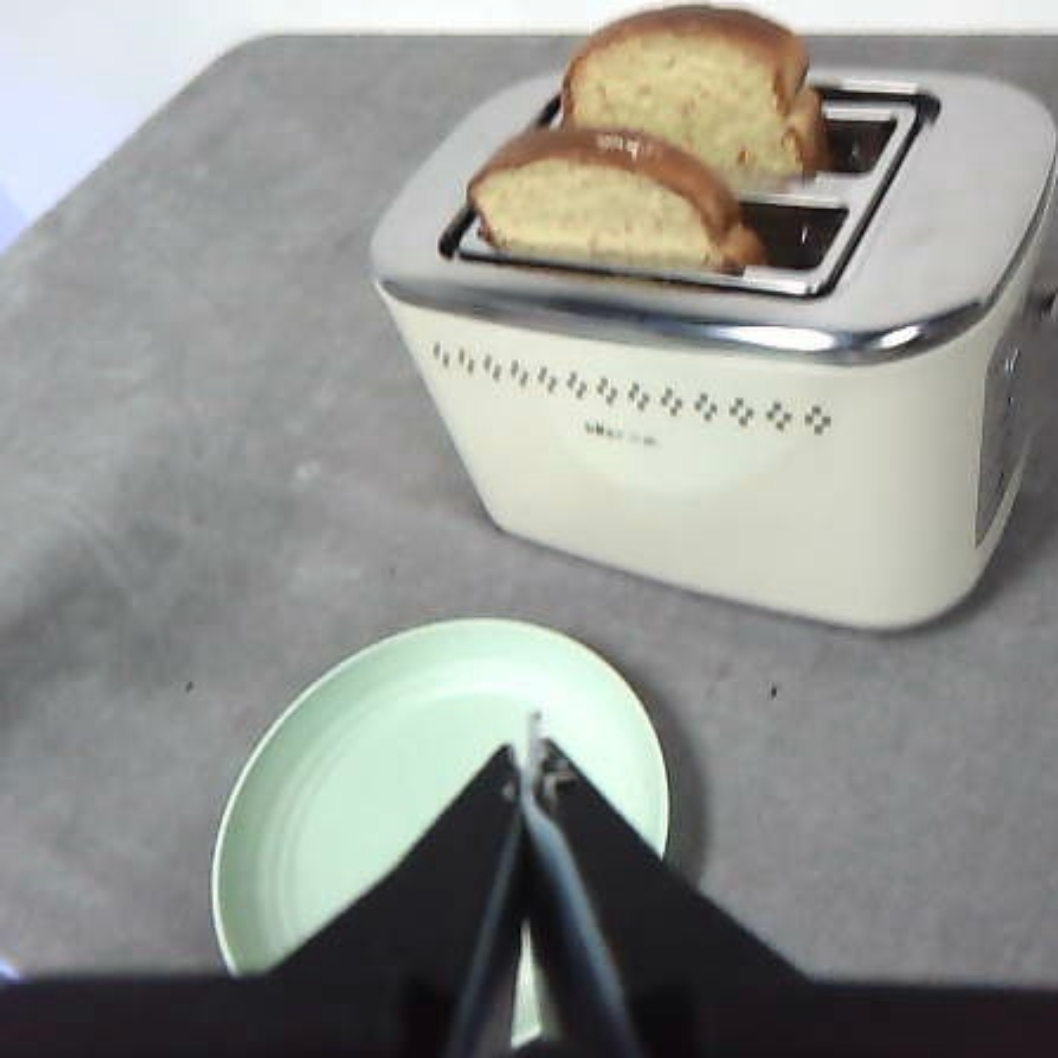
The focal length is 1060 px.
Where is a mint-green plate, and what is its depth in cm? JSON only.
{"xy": [429, 770], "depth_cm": 48.7}
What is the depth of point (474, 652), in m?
0.503
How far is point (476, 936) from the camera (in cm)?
8.5
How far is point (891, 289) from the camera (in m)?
0.339
